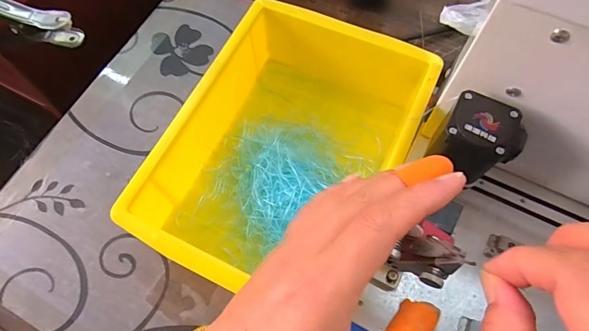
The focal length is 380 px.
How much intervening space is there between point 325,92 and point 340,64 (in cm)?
3.2

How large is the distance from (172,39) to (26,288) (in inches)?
11.51

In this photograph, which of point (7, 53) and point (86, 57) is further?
point (86, 57)

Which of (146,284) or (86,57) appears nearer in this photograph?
(146,284)

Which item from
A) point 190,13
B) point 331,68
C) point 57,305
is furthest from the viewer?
point 190,13

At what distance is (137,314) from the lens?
311mm

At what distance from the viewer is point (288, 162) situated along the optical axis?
33.3 centimetres

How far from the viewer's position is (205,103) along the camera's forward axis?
0.326m

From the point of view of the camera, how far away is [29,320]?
1.019ft

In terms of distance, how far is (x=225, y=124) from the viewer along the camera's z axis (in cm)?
37.3

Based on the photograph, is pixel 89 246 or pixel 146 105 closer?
pixel 89 246

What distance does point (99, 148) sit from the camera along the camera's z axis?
37.4 centimetres

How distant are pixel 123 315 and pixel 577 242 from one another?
31.1 cm

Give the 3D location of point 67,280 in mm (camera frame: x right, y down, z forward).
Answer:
(-197, 100, 322)

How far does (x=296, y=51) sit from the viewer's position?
391 millimetres

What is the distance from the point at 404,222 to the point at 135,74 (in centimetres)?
35.7

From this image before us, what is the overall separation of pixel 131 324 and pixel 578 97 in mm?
371

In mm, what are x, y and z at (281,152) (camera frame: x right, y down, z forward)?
(-12, -11, 335)

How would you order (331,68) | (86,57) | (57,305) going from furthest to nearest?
(86,57) > (331,68) > (57,305)

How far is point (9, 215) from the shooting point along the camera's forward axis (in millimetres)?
346

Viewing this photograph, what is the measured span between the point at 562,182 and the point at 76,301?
16.28 inches

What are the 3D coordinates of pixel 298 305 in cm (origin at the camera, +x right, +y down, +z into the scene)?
(0.1, 6.0, 16.4)

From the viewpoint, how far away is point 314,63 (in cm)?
39.1
